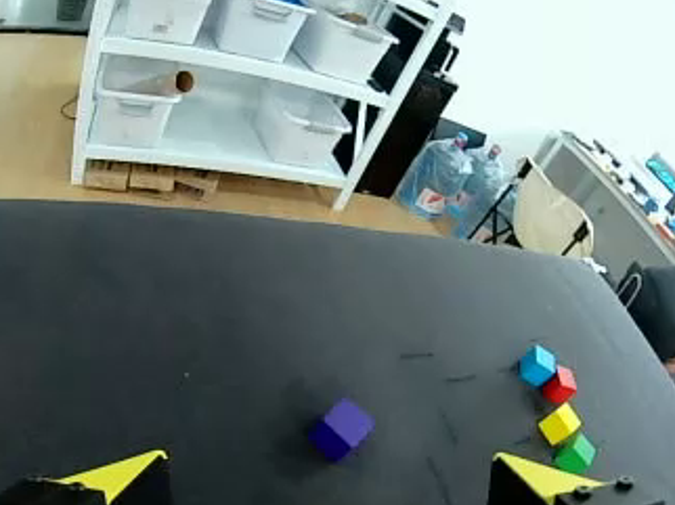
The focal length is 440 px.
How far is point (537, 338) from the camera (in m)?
0.540
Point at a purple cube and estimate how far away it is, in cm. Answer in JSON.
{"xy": [346, 424], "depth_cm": 30.0}
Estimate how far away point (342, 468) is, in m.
0.307
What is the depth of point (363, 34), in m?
1.346
